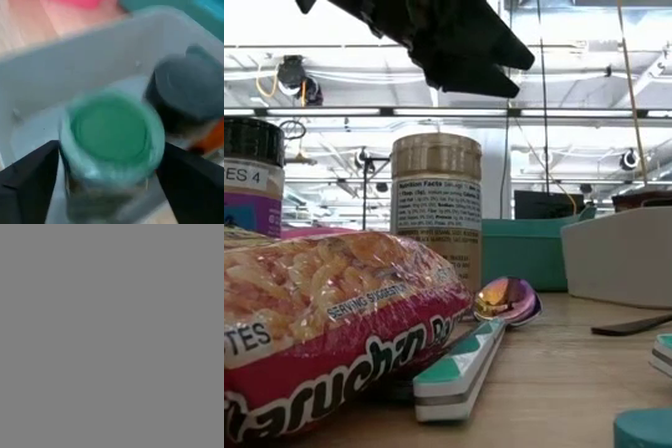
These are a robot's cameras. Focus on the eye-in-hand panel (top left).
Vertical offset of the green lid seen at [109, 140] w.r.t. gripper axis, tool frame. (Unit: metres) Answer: 0.015 m up
